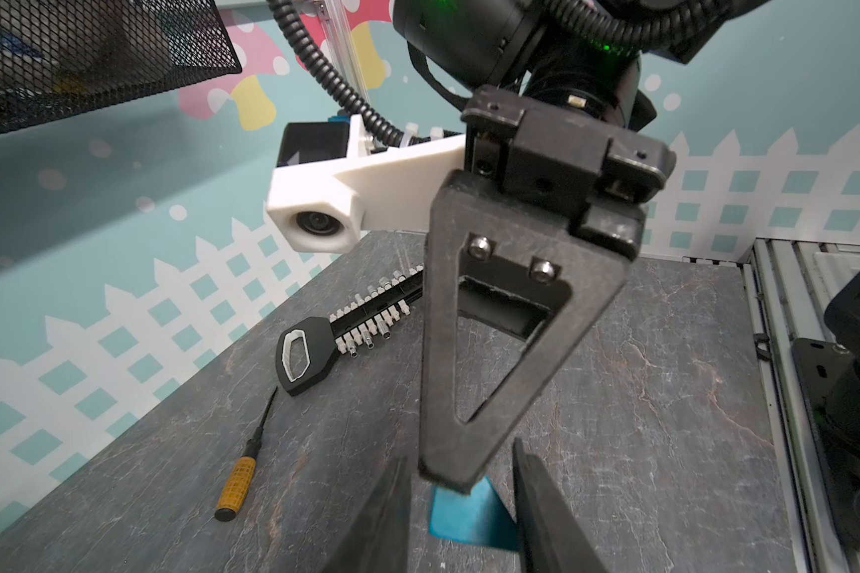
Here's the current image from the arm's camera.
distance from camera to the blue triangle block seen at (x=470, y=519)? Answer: Approx. 3.8 in
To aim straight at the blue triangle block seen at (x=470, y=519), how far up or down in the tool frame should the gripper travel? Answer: Down 0.4 in
